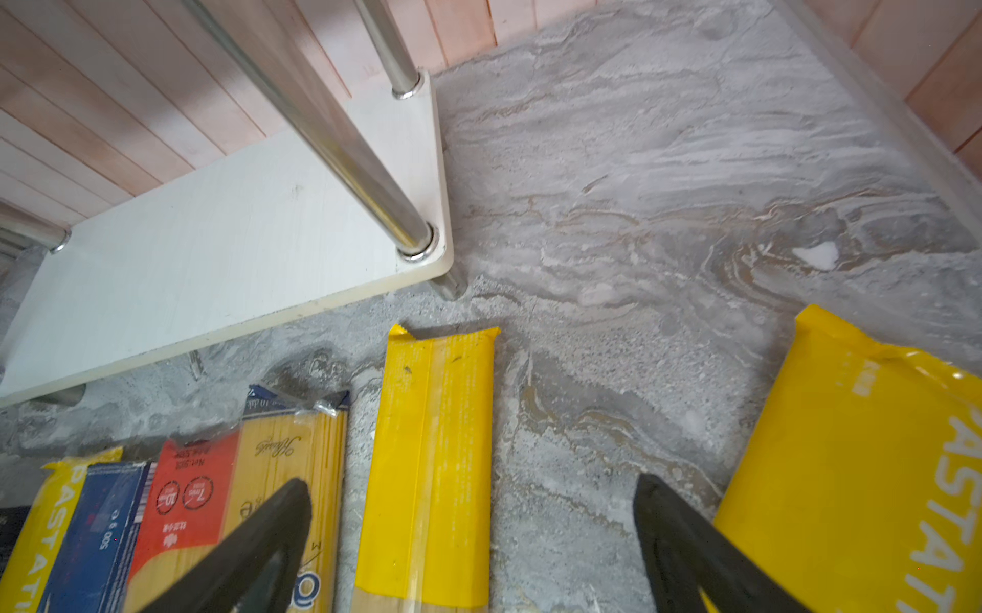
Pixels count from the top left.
Which of the spaghetti box near <87, 584> and the yellow bag near <854, 499> is the more distant one from the gripper's fingertips?

the spaghetti box

After the gripper moves 21 millimetres in its pointing direction, are the fingertips beyond the point level with the yellow-ended bag near <424, 552>? True or false?

false

Which vertical direction, in this photo, should the gripper move to close the distance between itself and the yellow-ended bag near <424, 552>?

down

Does the yellow bag near <854, 499> appear to the left or to the right of the yellow-ended bag near <424, 552> in the frame?

right

